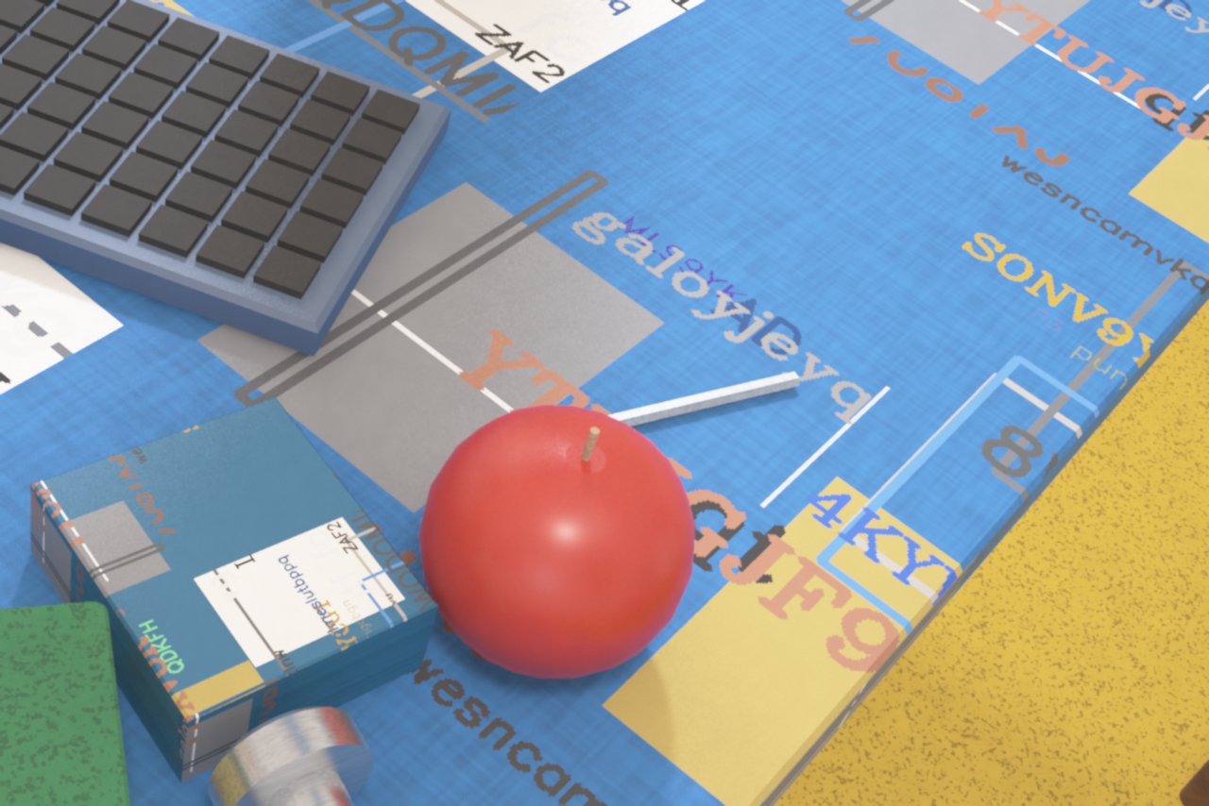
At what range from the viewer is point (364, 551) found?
1.477 ft

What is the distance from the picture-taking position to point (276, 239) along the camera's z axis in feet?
1.79

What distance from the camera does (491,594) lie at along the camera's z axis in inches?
16.94

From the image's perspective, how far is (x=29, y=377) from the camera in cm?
50.2

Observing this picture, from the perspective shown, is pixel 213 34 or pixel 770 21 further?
pixel 770 21

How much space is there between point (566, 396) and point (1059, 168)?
0.27 meters

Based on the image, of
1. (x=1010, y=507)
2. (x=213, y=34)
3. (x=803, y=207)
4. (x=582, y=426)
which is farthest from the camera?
(x=803, y=207)

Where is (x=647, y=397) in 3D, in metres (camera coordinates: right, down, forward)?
(0.014, -0.002, 0.557)

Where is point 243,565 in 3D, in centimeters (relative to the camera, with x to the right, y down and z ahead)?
(-9.2, 4.2, 43.8)

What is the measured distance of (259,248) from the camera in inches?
21.17

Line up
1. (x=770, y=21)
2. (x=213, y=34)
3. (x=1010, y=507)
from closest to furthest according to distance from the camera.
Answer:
1. (x=1010, y=507)
2. (x=213, y=34)
3. (x=770, y=21)

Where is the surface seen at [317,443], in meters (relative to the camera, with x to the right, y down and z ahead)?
(-0.085, 0.012, 0.511)

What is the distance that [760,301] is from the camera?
0.60 metres

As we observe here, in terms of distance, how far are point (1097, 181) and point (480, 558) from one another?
1.268ft

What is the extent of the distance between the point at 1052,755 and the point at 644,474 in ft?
4.08

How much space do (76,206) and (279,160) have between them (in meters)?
0.07

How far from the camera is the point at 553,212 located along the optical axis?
611 mm

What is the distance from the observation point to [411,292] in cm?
56.5

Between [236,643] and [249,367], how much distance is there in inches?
4.98

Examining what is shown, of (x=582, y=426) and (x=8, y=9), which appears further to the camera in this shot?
(x=8, y=9)

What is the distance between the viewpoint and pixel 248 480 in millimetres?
457

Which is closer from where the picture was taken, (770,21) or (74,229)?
(74,229)

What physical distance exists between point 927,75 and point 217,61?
12.03 inches
